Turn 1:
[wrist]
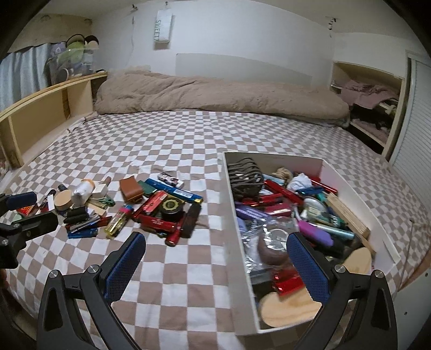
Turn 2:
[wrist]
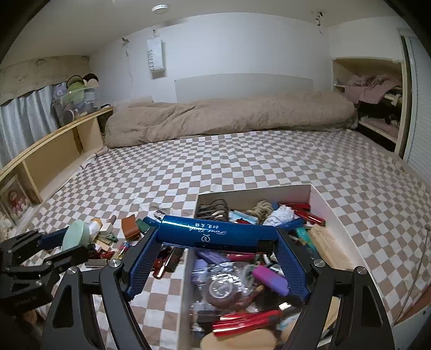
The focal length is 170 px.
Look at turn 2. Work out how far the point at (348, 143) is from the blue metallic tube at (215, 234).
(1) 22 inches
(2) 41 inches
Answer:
(2) 41 inches
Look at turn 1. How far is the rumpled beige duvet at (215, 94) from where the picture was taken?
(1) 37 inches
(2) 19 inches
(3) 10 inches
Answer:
(1) 37 inches
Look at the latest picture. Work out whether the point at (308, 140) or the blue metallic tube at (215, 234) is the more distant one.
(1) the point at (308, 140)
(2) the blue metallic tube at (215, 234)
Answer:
(1) the point at (308, 140)
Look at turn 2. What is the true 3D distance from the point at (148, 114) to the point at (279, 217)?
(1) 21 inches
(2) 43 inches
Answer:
(2) 43 inches
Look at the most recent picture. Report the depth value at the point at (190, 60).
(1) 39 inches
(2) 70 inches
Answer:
(1) 39 inches
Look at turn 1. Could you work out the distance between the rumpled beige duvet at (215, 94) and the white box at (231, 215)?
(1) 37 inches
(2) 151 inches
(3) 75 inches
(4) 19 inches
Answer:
(1) 37 inches
